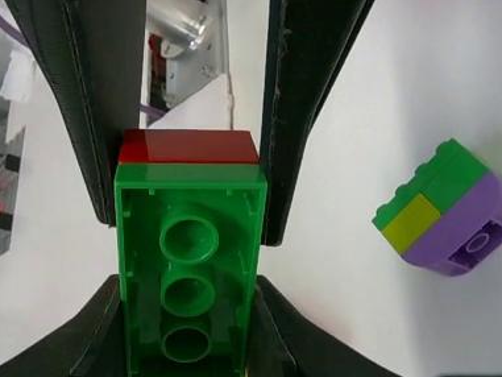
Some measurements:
Input: Shove the green brick at (x=189, y=218) away from the two-brick block at (x=448, y=218): does it go right or left in this picture?
Output: left
Input: When the green brick at (x=189, y=218) and the two-brick block at (x=448, y=218) are slid together sideways, which edge of the two-brick block at (x=448, y=218) makes contact, right or left?
Output: left
